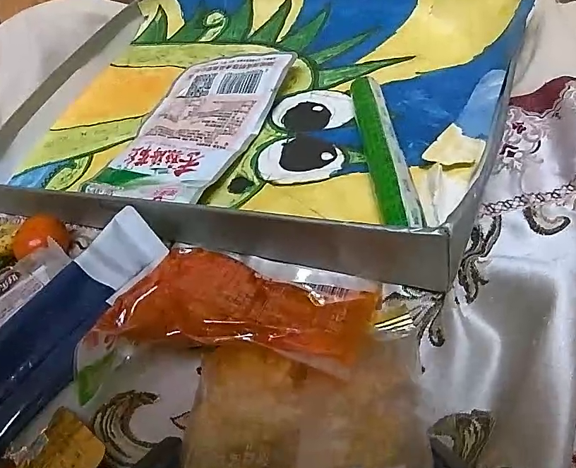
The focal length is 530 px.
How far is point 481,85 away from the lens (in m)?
0.267

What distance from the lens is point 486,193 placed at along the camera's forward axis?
0.789ft

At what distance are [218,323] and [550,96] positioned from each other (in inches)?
8.72

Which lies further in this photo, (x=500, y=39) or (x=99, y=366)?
(x=500, y=39)

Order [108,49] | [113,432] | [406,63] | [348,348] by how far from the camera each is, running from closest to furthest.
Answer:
1. [348,348]
2. [113,432]
3. [406,63]
4. [108,49]

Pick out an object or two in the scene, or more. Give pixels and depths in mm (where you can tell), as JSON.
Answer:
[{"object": "pink packet", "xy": [218, 121], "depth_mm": 322}, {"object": "clear pastry pack", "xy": [295, 445]}]

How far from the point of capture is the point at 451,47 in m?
0.328

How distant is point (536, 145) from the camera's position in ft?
0.839

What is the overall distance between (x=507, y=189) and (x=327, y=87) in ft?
0.457

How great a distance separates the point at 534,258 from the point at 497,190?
2.03 inches

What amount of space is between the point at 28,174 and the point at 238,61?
0.593ft

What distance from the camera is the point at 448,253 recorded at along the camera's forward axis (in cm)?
19.1

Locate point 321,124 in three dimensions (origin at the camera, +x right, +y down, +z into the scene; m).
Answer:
(0.019, -0.064, 0.303)

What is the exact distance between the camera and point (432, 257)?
0.641 ft

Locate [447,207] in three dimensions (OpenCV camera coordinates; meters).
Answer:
(0.069, -0.013, 0.224)

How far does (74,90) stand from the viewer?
43.0 centimetres

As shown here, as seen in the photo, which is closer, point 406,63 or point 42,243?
point 42,243

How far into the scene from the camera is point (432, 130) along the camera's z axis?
270 millimetres
